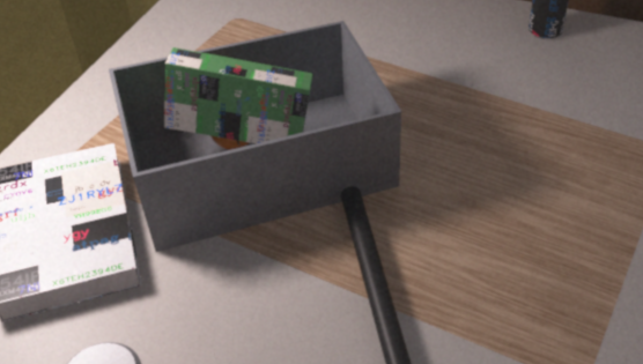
Compare the depth of the hammer at (398, 358) and the box at (234, 97). Which is farther? box
Compare the depth of pixel (329, 109) and the book at (59, 232). Which is farther? pixel (329, 109)
Checking: how far is pixel (350, 68) from the box at (234, 97)? (Unit: millimetres) Just the number. 186
If you stretched a string from the book at (59, 232) straight to the hammer at (398, 358), how long would it be? (Unit: millimetres) Just the number. 407
